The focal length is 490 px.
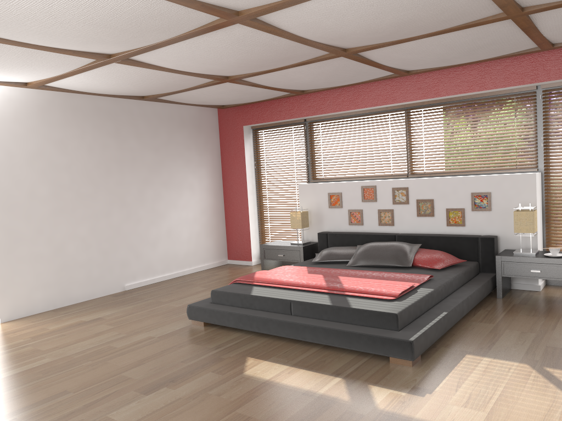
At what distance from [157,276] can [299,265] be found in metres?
2.18

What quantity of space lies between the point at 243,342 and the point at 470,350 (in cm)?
173

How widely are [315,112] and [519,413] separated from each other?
182 inches

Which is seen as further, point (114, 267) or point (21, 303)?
point (114, 267)

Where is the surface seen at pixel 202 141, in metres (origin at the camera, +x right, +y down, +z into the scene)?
(-1.17, -1.03, 7.24)

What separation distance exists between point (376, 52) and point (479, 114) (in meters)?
1.81

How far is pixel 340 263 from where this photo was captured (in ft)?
17.9

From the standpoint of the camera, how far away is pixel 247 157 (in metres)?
7.31

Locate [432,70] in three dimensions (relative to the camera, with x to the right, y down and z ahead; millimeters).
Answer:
(1628, -1510, 5240)

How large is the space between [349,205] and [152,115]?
2871 mm

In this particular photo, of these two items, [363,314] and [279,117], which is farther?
[279,117]

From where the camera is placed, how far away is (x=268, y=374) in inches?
129

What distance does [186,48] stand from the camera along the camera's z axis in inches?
148

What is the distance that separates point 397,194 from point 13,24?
4.22 m

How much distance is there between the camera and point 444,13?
3.25 meters

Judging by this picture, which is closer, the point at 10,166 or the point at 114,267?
the point at 10,166

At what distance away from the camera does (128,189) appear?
244 inches

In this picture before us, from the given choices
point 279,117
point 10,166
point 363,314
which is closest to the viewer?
point 363,314

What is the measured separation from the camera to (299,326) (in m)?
3.75

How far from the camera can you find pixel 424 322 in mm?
3590

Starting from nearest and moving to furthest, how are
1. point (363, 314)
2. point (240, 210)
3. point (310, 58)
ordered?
point (363, 314) → point (310, 58) → point (240, 210)

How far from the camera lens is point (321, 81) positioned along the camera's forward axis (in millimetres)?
5278

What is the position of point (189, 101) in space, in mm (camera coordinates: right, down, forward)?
(-1169, -1392, 6188)
